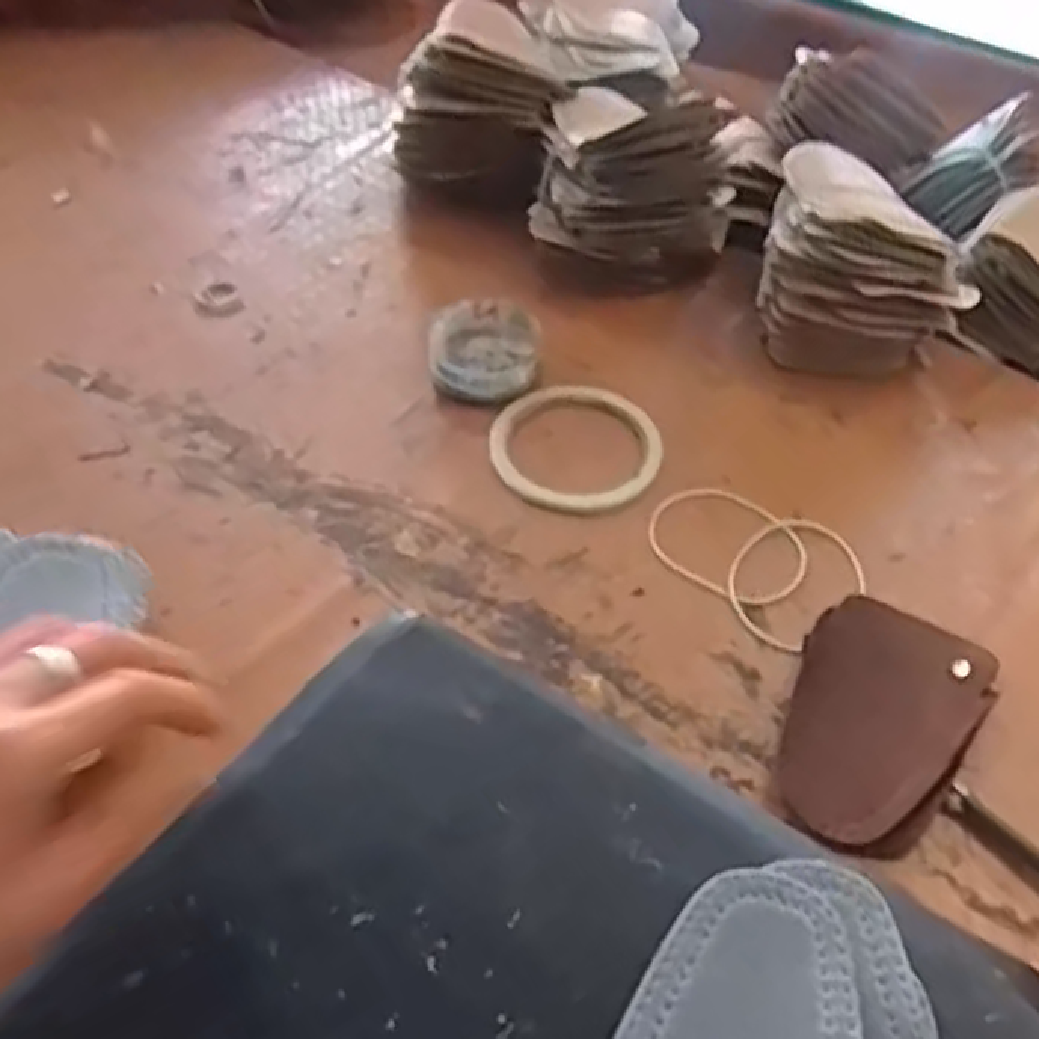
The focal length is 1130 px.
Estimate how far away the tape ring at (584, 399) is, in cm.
62.6
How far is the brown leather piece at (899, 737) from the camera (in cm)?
51.8
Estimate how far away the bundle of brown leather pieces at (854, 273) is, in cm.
70.0
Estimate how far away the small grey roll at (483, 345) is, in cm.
65.7
